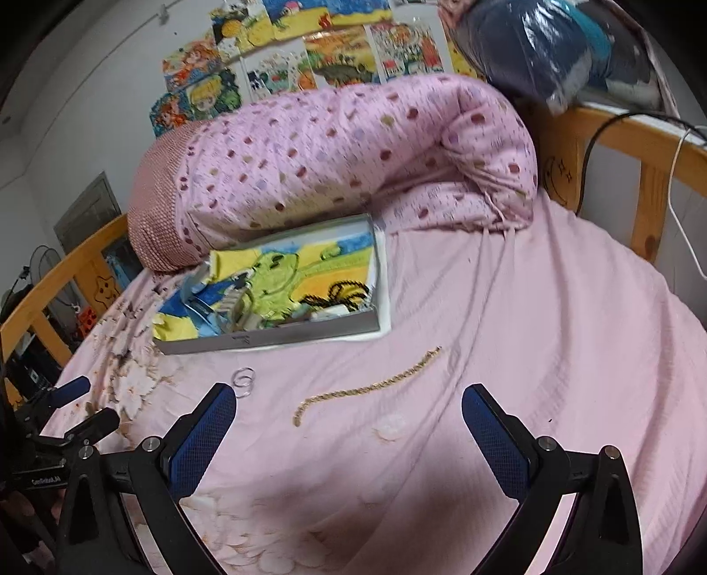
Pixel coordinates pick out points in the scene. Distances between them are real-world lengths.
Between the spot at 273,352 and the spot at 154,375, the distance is 21.2 centimetres.
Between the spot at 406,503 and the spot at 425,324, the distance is 17.8 centimetres.
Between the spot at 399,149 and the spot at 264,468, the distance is 43.5 centimetres.
